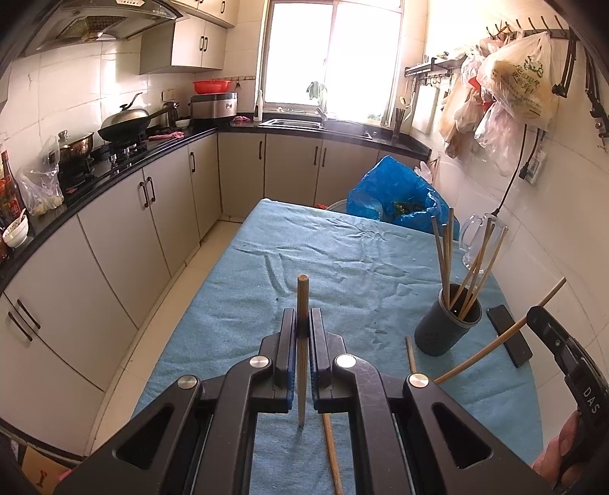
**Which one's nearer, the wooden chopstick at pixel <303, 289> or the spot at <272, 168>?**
wooden chopstick at pixel <303, 289>

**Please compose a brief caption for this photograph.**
Gripper holding a wooden stick in a kitchen

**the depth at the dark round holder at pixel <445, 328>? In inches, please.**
11.1

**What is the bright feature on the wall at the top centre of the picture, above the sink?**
It is a window.

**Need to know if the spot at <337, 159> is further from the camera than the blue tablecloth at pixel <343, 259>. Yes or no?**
yes

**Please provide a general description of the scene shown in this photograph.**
The photograph shows a kitchen with pale cabinets, dark countertops and a bright window at the far end. In the foreground, a dark two-fingered gripper is positioned over a covered table, close to several wooden sticks. Plastic bags hang from hooks on the tiled wall to the right.

